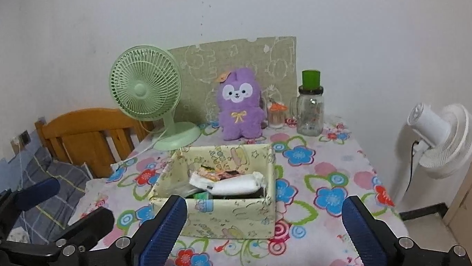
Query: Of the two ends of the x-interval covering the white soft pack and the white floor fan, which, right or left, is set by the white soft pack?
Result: left
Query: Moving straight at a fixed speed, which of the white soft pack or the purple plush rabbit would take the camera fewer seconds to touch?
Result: the white soft pack
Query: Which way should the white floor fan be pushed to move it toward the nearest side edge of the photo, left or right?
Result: right
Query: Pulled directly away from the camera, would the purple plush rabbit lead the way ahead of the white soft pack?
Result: yes
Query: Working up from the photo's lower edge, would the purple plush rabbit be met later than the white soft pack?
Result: yes
